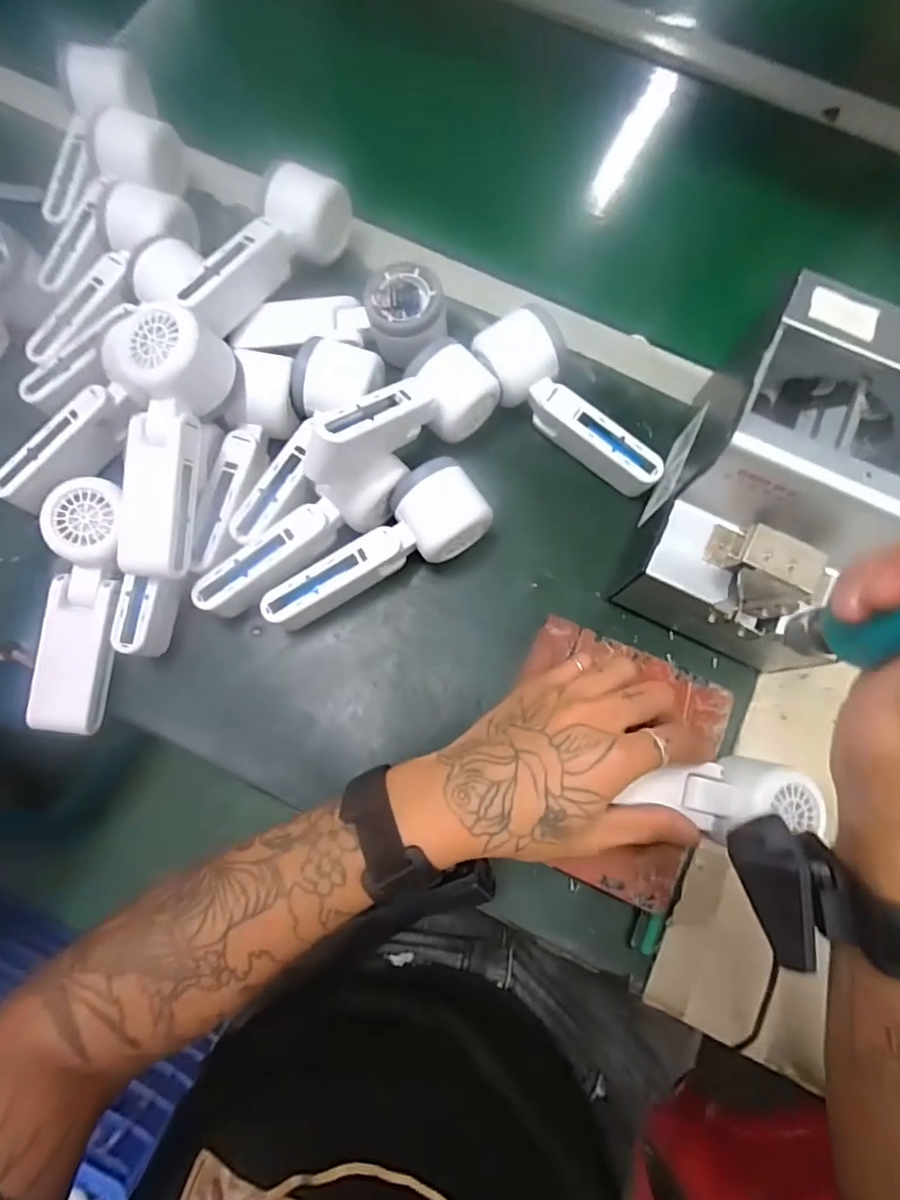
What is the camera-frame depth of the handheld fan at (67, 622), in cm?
38.1
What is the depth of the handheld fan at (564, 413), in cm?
42.9
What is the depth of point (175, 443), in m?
0.35
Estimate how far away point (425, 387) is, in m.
0.36
